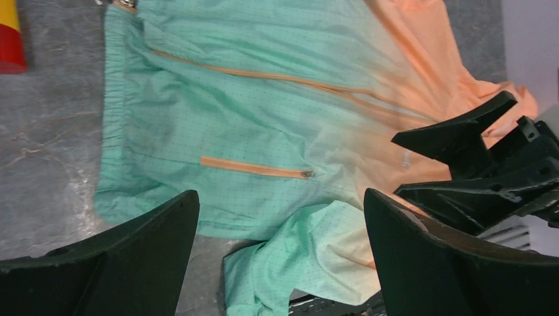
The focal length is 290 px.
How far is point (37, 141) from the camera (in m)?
0.270
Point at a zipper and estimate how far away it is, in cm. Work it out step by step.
Position in the image: (257, 169)
Edge pixels: (199, 161), (314, 176)
Size in pixels = √((314 - 199)² + (176 - 161)²) = 116 px
Physical size ≈ 15.9 cm
Distance = focal length × physical size / size in pixels = 290 × 15.9 / 116 = 39.8 cm
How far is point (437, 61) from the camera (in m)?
0.543
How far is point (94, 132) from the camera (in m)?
0.292
